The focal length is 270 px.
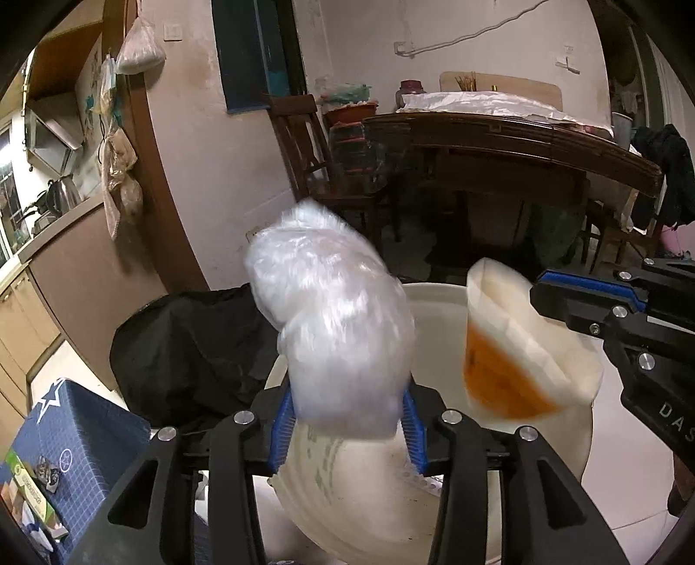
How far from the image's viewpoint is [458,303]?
0.796 ft

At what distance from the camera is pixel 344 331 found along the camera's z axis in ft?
0.253

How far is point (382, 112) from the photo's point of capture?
1.395 meters

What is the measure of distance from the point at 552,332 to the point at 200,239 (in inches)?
39.74

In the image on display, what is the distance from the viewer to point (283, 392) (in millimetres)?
89

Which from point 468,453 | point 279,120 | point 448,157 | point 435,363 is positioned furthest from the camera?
point 279,120

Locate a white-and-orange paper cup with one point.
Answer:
(513, 348)

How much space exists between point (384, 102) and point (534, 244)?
1.210 metres

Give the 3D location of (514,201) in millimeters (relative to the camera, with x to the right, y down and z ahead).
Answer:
(609, -342, 792)

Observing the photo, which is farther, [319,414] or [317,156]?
[317,156]

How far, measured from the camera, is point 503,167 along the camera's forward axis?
0.526 m

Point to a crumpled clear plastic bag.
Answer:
(335, 330)

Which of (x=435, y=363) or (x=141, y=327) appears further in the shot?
(x=141, y=327)

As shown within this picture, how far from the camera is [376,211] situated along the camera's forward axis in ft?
3.829

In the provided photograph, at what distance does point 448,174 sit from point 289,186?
0.899 m

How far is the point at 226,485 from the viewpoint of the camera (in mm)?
47

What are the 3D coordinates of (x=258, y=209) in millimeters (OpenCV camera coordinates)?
(-395, -384, 1113)

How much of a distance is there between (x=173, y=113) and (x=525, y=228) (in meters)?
1.345

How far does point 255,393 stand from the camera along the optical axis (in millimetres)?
682
